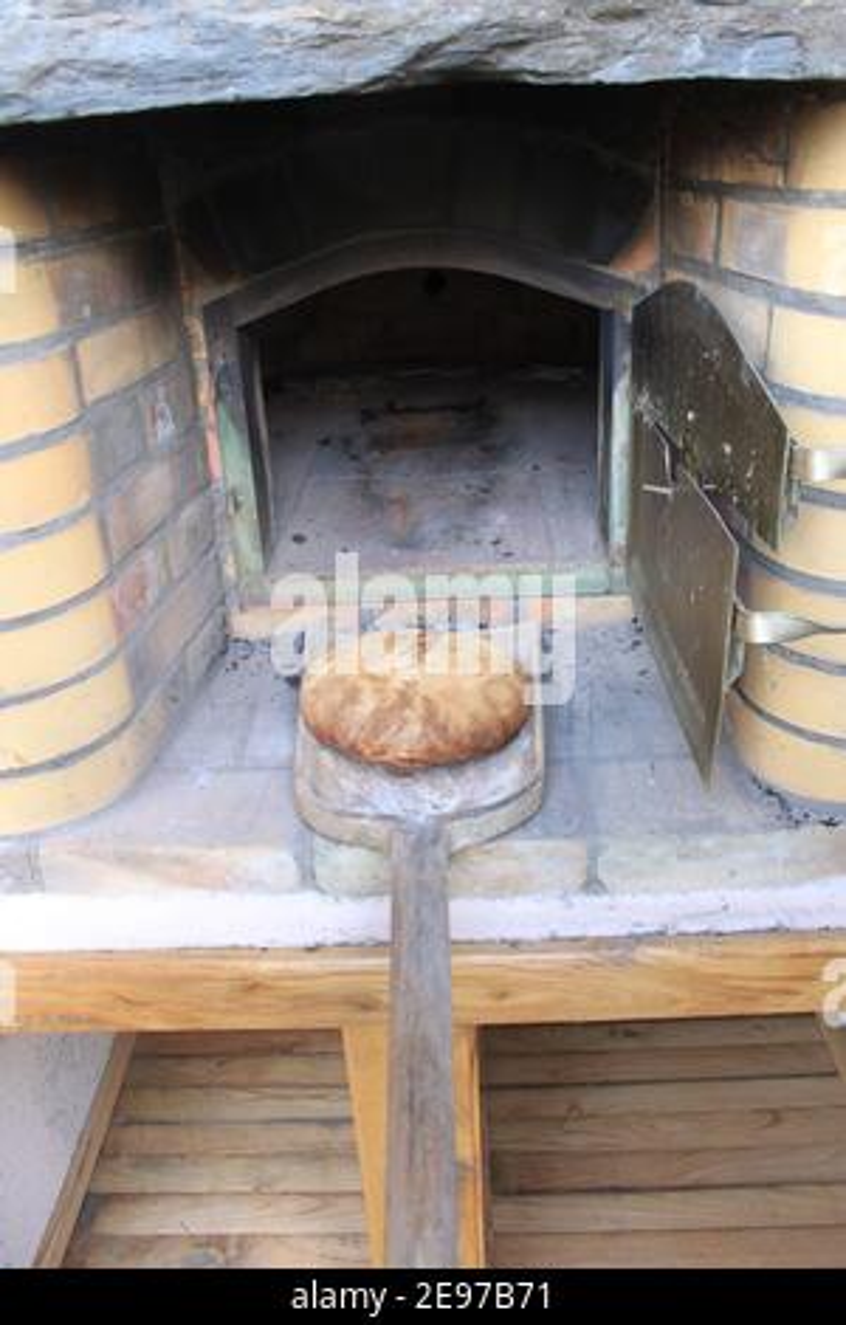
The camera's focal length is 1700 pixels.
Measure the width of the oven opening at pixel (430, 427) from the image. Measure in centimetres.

Around 50.5 cm across.

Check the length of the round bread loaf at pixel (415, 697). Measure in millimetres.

251 mm or so.

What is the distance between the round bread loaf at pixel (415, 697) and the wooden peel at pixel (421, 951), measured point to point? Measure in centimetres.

About 33.0 cm, straight-line.

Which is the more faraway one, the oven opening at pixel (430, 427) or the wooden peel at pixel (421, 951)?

Looks like the oven opening.

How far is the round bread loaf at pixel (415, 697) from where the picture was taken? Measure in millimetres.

It's about 1901 mm away.

